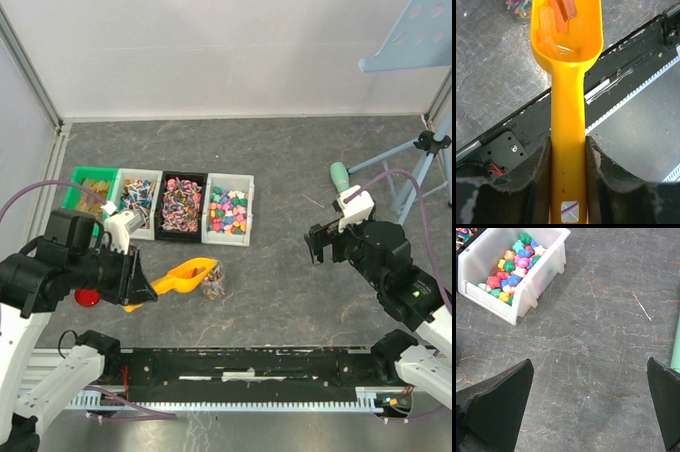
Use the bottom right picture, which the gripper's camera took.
<question>Depth to the table near (604,340), please.</question>
<answer>The table near (604,340) has a depth from the camera of 14 inches.</answer>
<question>The white bin near (539,277) — depth?</question>
<answer>The white bin near (539,277) sits 14 inches from the camera.</answer>
<question>What's the camera depth reading for the surface at (581,353)?</question>
<answer>The range from the camera to the surface at (581,353) is 14 inches.</answer>
<question>Quick one: depth of the surface at (474,396)?</question>
<answer>Looking through the camera, the surface at (474,396) is about 3 inches away.</answer>
<question>Say the depth of the surface at (472,313).</question>
<answer>As far as I can tell, the surface at (472,313) is 15 inches from the camera.</answer>
